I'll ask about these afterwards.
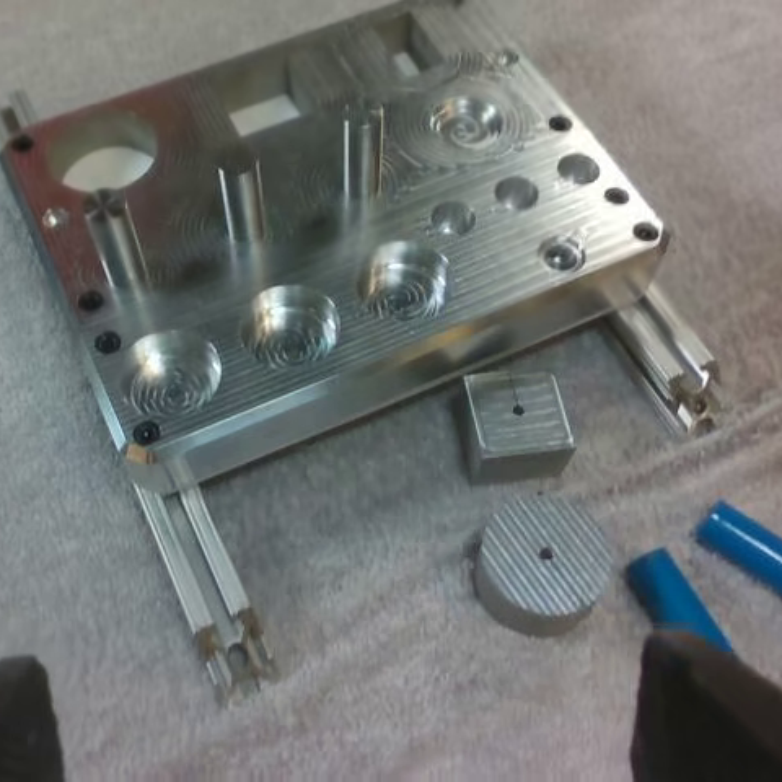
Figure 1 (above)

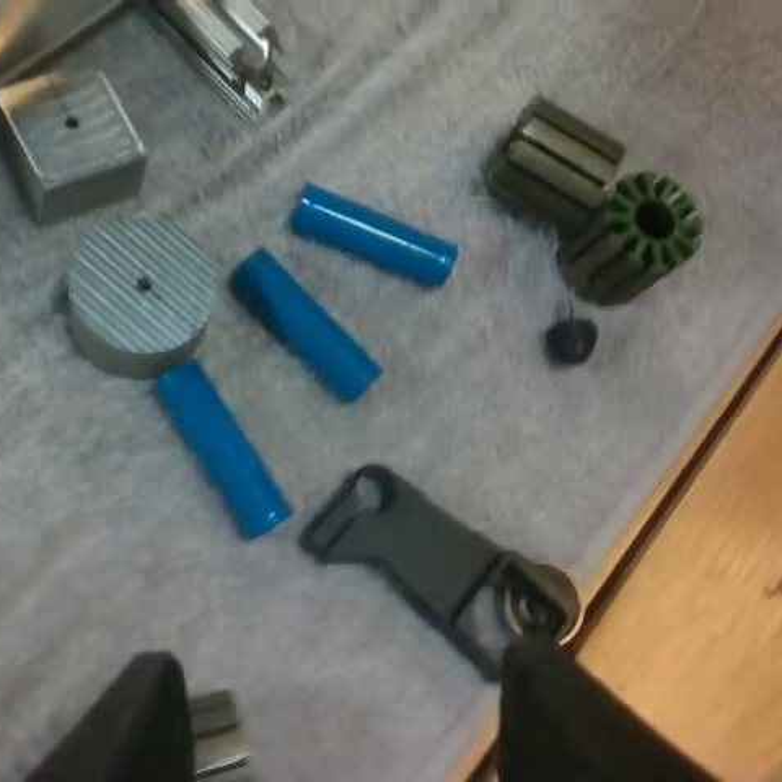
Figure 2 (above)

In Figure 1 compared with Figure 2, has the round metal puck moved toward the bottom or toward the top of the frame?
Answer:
Toward the bottom
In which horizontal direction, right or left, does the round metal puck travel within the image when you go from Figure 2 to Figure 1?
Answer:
Right
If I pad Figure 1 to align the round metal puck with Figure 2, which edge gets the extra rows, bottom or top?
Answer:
Bottom
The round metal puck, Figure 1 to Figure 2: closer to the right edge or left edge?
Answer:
Left edge
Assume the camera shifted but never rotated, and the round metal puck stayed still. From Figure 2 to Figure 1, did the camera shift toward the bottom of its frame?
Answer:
No
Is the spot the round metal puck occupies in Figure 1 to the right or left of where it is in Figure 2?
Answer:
Right
